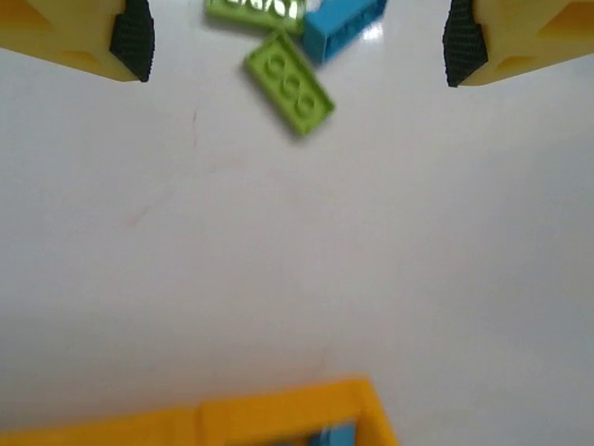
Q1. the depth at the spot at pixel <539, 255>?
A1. Estimated at 407 mm.

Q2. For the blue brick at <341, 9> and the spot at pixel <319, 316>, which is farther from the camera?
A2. I'd go with the spot at pixel <319, 316>.

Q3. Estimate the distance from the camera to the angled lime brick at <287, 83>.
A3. 303 mm, roughly.

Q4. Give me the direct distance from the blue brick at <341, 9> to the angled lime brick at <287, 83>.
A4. Roughly 57 mm.

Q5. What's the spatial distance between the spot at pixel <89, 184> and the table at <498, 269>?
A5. It comes to 328 mm.

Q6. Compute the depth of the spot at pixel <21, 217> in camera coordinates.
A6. Estimated at 261 mm.

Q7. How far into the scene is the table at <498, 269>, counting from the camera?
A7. 390 mm, roughly.

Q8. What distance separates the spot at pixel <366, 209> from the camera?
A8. I'd estimate 341 mm.

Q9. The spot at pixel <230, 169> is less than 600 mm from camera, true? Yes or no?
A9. yes

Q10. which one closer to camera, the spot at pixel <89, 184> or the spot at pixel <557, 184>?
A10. It looks like the spot at pixel <89, 184> is nearer.

